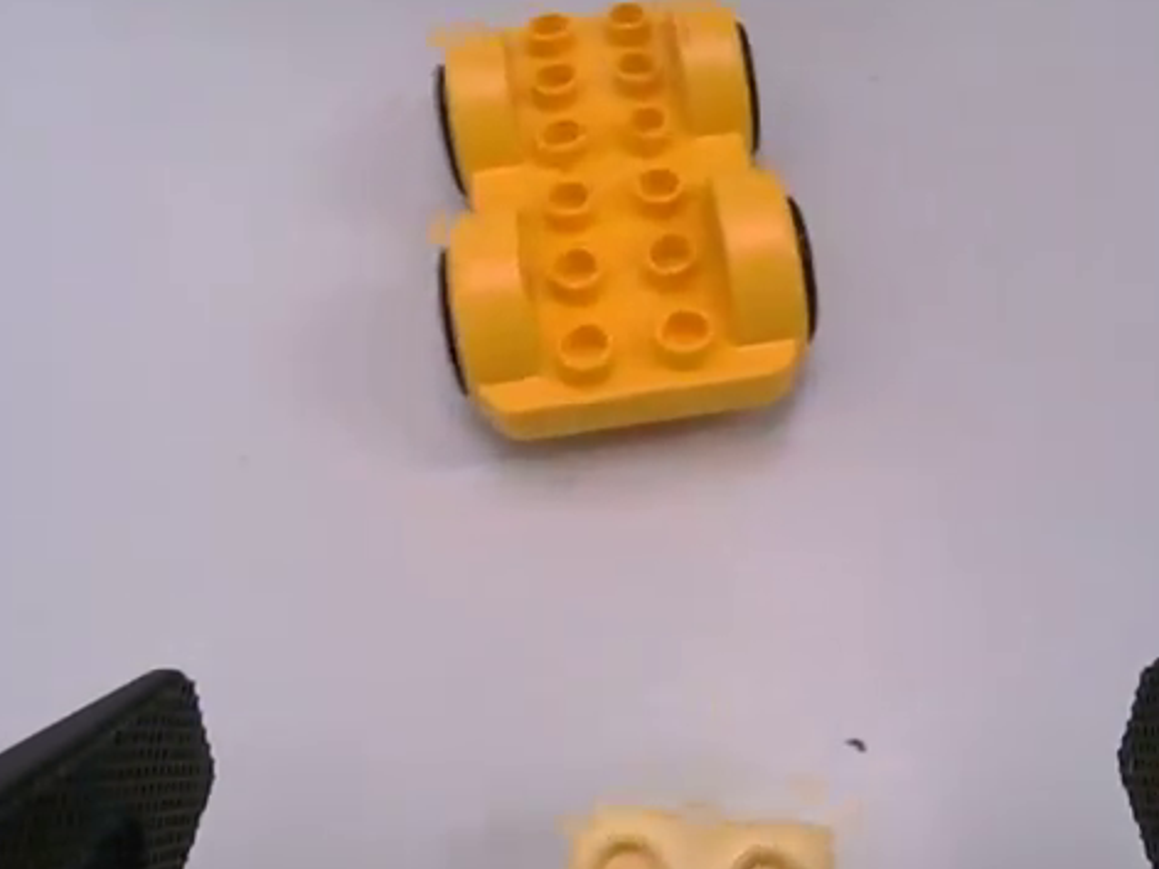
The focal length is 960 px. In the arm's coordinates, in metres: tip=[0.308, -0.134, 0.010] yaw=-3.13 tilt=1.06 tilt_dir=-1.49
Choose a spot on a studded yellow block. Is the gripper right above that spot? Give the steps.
Studded yellow block: pixel (628, 264)
Going straight down, the gripper lands at: (714, 813)
Gap right in the image ~ -0.010 m
Gap up in the image ~ 0.084 m
Image right, in the arm's axes = (cos(yaw), sin(yaw)) = (cos(-3.13), sin(-3.13)) = (-1.000, -0.012)
Image up, in the arm's axes = (-sin(yaw), cos(yaw)) = (0.012, -1.000)
Move = gap right * image right + gap up * image up = -0.010 * (-1.000, -0.012) + 0.084 * (0.012, -1.000) = (0.011, -0.084) m
Target = tip + move = (0.308, -0.134) + (0.011, -0.084) = (0.319, -0.218) m
Length of the move = sqrt(0.011**2 + (-0.084)**2) = 0.085 m
Lined up (within 0.02 m)? 0.085 >= 0.02, so no
